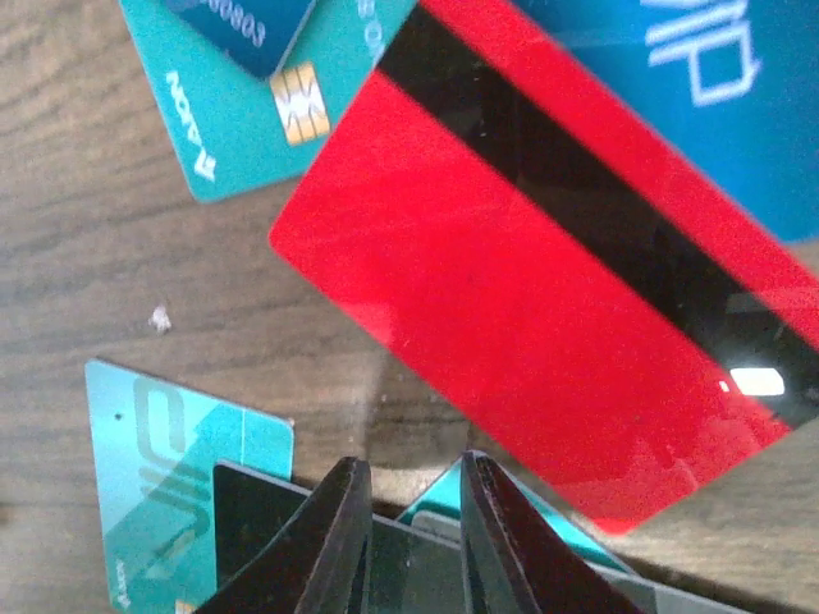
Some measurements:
In terms of the image's left and right, which way does the dark strip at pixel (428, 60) go to reach the teal card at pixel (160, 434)?
Answer: left
Answer farther or closer: relative to the camera, which way must the teal card move to reach the dark strip?
Answer: closer
Should the gripper move down or up in the image if it needs to close in on the dark strip?
Answer: up
